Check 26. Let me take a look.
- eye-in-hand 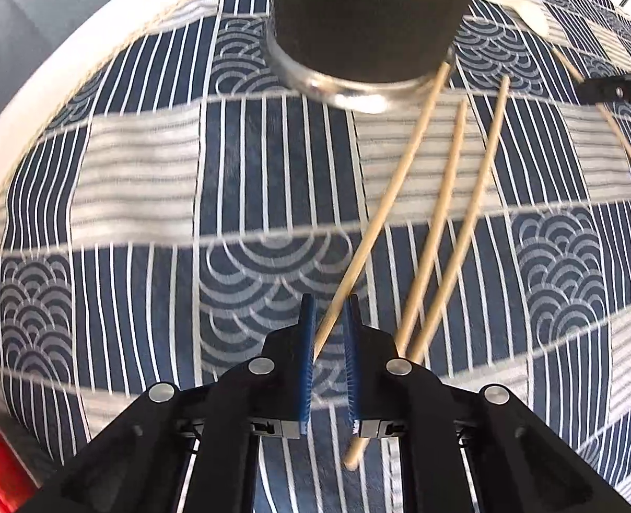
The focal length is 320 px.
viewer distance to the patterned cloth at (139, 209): 15 cm
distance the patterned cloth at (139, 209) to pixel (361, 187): 11 cm
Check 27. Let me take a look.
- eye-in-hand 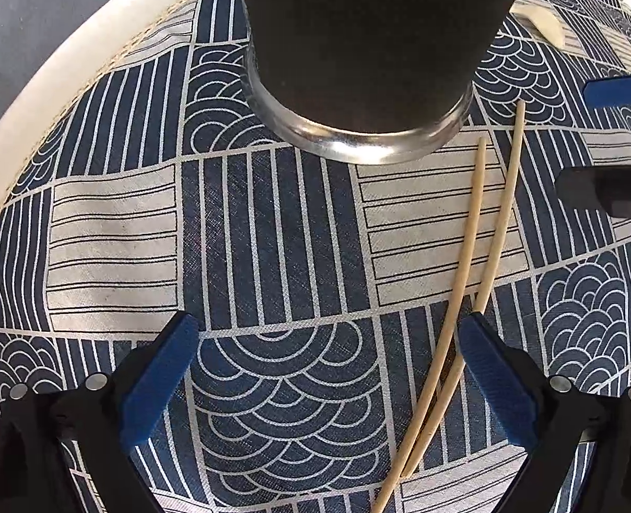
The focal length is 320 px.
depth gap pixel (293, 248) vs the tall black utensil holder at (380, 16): 6 cm
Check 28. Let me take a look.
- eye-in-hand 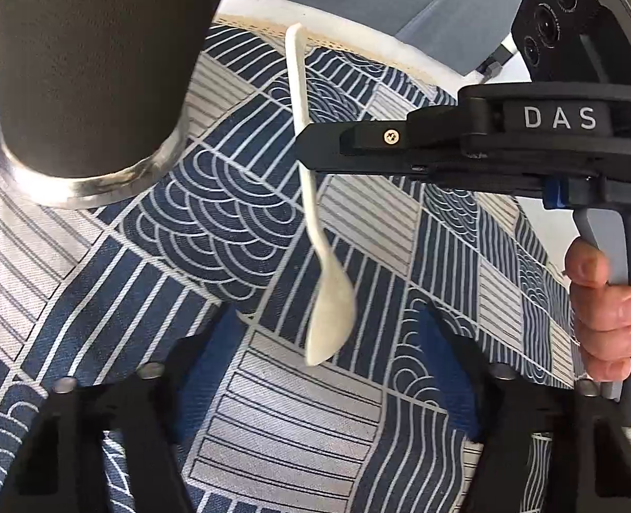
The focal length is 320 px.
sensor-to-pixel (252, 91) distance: 20 cm
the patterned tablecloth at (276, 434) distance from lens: 12 cm
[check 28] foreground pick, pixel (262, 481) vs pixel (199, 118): pixel (262, 481)
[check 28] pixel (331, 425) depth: 13 cm
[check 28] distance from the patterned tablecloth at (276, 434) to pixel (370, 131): 12 cm
